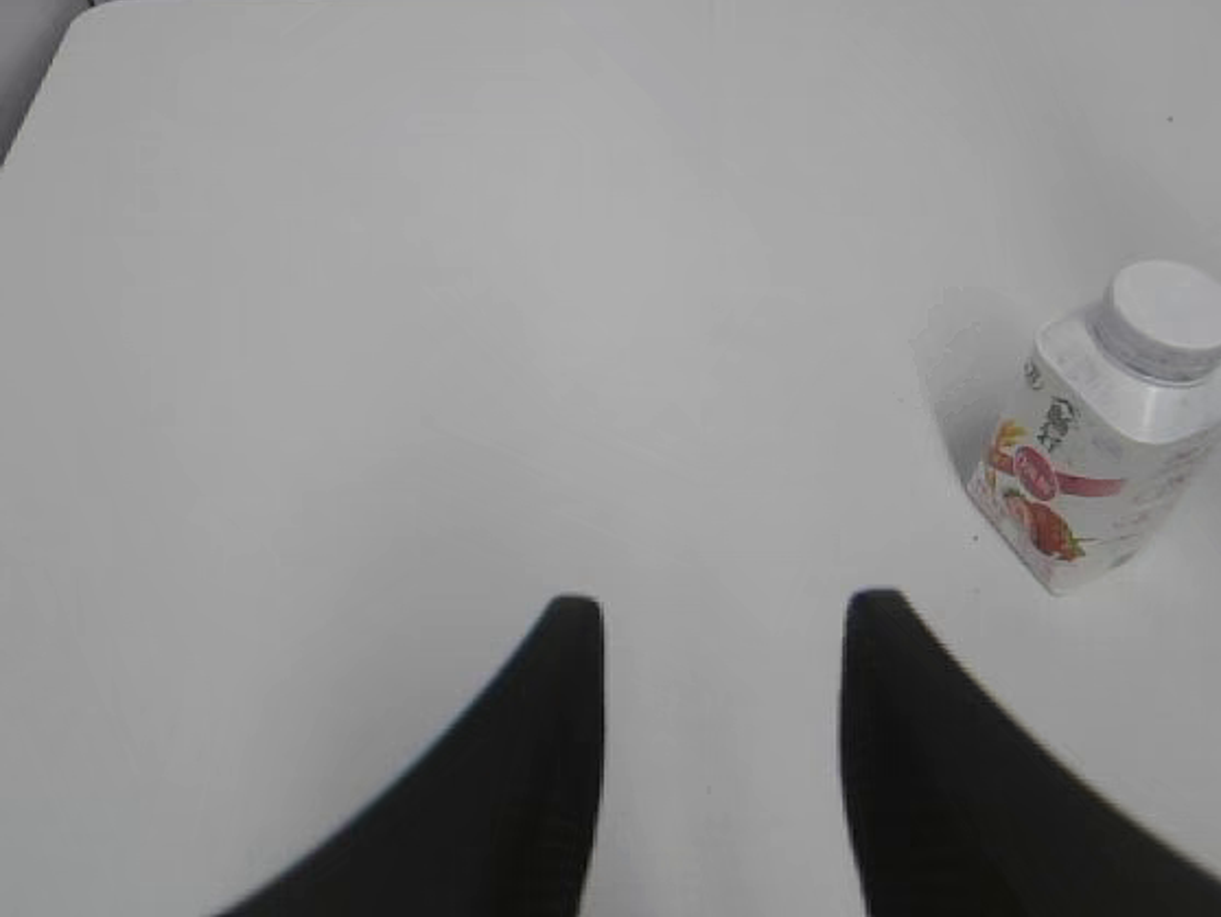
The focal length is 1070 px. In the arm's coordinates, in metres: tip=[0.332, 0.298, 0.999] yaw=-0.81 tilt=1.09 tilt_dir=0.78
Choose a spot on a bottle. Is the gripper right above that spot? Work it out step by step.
Bottle: at (1099, 445)
Spot straight below the gripper: below the image
Gap right in the image ≈ 0.111 m
Gap up in the image ≈ 0.140 m
Image right, in the arm's axes = (cos(yaw), sin(yaw)) = (cos(-0.81), sin(-0.81)) = (0.689, -0.724)
Image up, in the arm's axes = (-sin(yaw), cos(yaw)) = (0.724, 0.689)
Move = gap right × image right + gap up × image up = 0.111 × (0.689, -0.724) + 0.140 × (0.724, 0.689) = (0.178, 0.016) m
Target = tip + move = (0.332, 0.298) + (0.178, 0.016) = (0.510, 0.314) m
Length of the move = √(0.178² + 0.016²) = 0.179 m
Lined up (within 0.02 m)? 0.179 ≥ 0.02, so no
